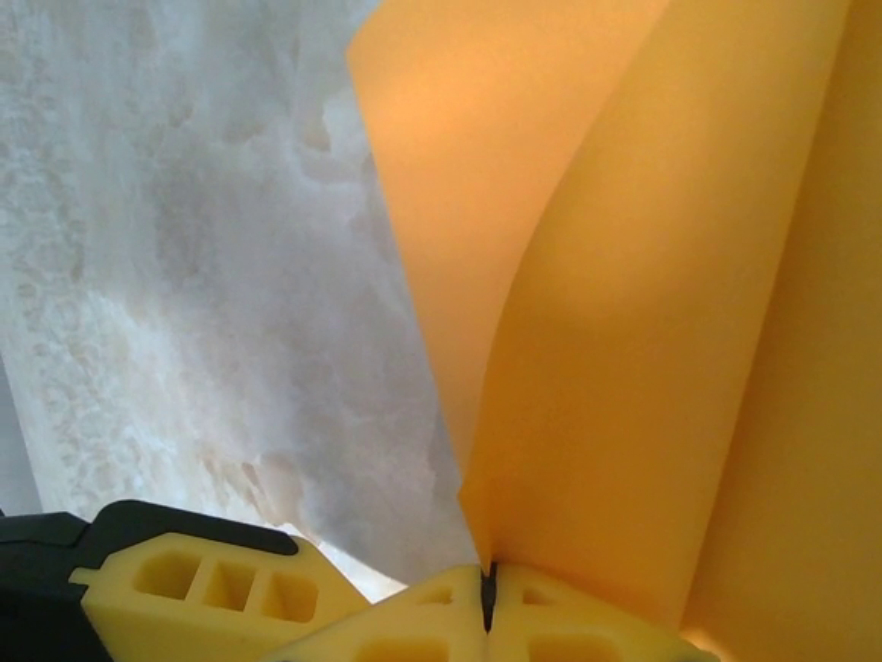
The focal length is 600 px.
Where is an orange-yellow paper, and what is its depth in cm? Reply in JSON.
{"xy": [619, 366], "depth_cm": 8.7}
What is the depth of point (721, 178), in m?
0.073
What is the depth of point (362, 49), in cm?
11.5
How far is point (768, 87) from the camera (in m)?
0.067
